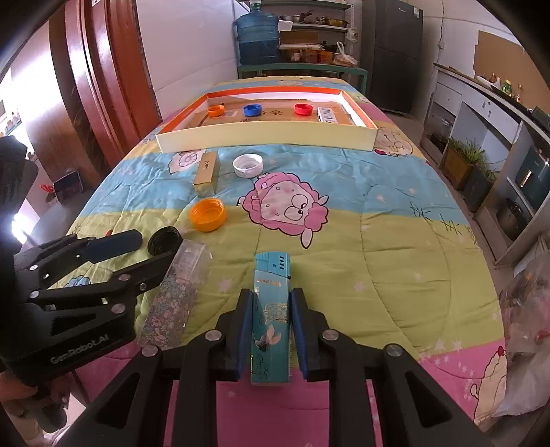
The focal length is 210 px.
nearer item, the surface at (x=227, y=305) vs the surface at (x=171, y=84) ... The surface at (x=227, y=305)
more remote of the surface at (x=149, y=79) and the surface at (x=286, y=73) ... The surface at (x=286, y=73)
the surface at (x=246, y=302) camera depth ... 4.1 inches
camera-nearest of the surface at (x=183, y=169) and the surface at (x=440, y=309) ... The surface at (x=440, y=309)
